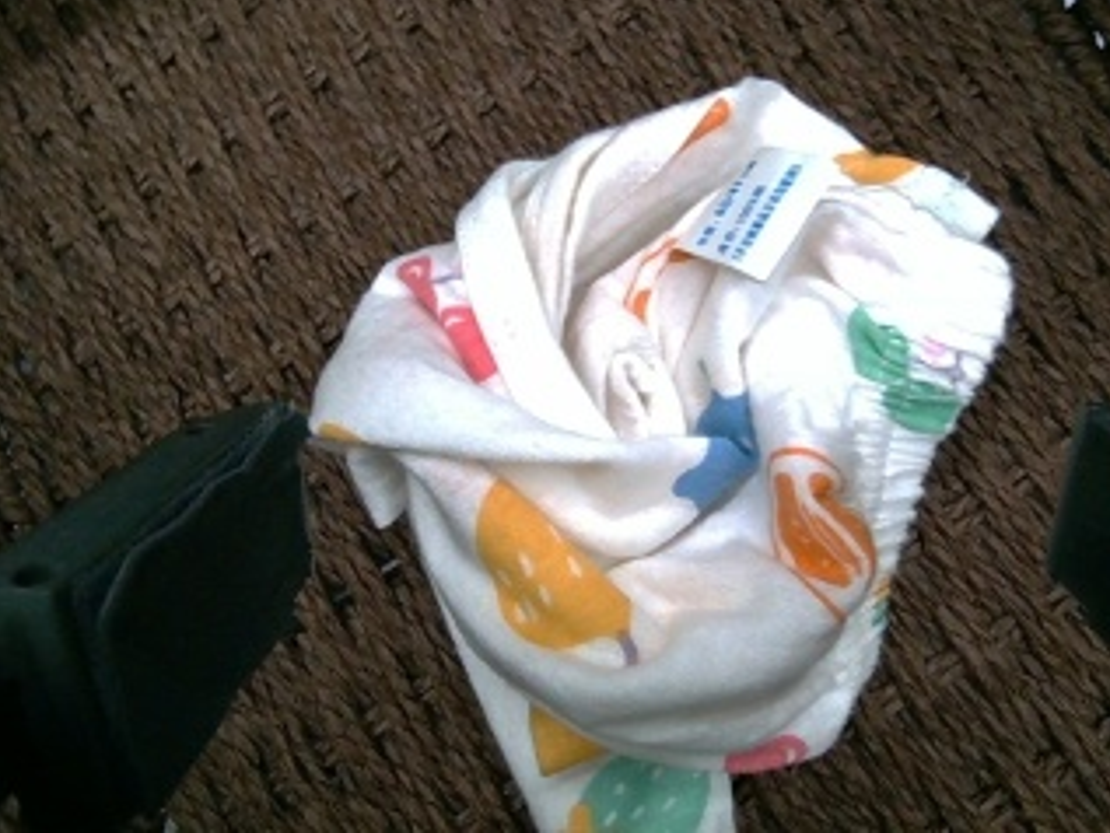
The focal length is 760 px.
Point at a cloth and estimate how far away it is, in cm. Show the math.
Position in the image: (646, 421)
Endpoints: (491, 722), (814, 113)
Size in the image = √((814 - 491)² + (722 - 113)²) = 689 px
Actual size ≈ 12.5 cm
Distance = focal length · actual size / size in the image = 760 · 12.5 / 689 = 13.8 cm
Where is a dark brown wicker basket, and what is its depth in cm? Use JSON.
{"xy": [173, 159], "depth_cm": 17.1}
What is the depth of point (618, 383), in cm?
12.8
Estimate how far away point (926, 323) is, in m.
0.122
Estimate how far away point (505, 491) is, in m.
0.115
